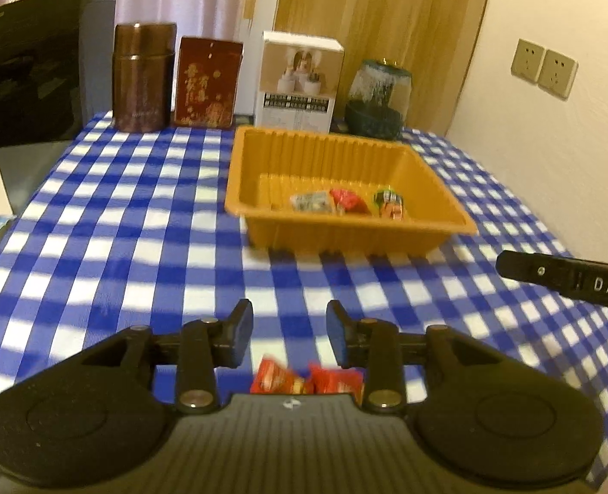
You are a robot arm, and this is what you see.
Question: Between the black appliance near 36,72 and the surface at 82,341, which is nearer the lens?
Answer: The surface at 82,341

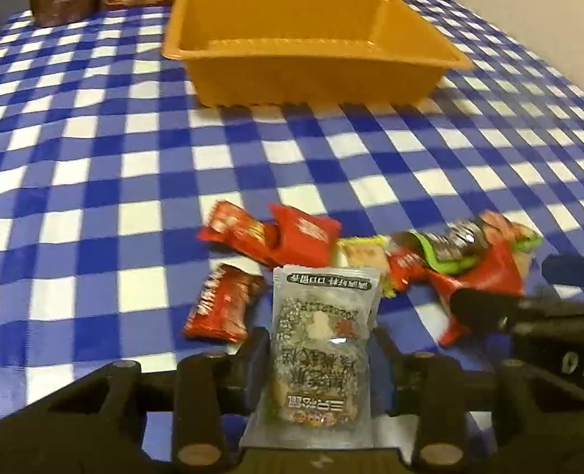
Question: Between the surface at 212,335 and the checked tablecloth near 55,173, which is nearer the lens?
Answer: The surface at 212,335

